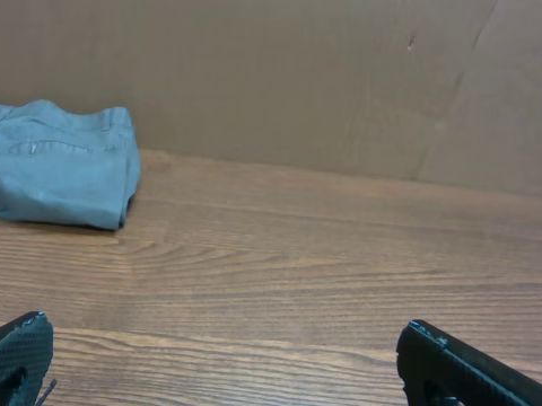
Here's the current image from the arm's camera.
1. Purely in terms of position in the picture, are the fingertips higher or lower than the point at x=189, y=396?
higher
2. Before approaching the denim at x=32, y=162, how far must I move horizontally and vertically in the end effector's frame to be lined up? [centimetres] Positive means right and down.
(-22.9, 7.1)
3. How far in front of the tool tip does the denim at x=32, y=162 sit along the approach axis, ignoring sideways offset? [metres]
0.331
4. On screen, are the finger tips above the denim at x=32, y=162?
no
